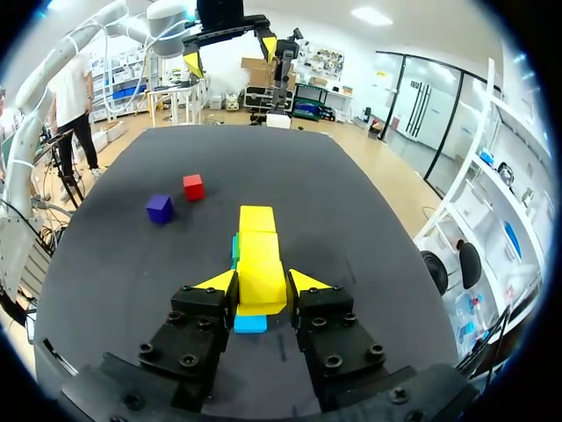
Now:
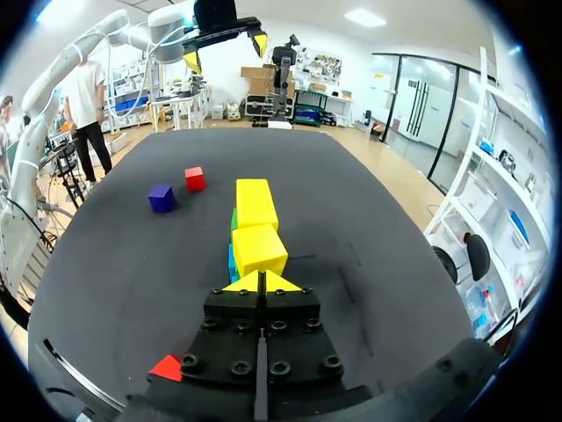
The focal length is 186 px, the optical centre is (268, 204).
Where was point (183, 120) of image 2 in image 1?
[180, 110]
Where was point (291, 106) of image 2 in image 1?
[291, 99]
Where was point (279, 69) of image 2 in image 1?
[281, 62]
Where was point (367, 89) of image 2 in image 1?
[368, 86]
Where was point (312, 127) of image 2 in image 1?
[311, 122]
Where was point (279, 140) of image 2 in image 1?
[279, 143]
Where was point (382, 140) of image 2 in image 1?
[380, 138]
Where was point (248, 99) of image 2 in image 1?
[247, 90]
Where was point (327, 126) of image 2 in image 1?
[325, 120]
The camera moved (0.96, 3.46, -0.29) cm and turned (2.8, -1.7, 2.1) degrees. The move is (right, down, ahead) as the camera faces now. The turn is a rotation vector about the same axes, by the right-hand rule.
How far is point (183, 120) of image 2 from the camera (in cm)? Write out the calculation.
In image 1: (180, 110)
Lens distortion: too large to triangulate
Depth: about 310.9 cm
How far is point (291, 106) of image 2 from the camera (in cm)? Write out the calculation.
In image 1: (291, 99)
Lens distortion: too large to triangulate
Depth: about 337.6 cm
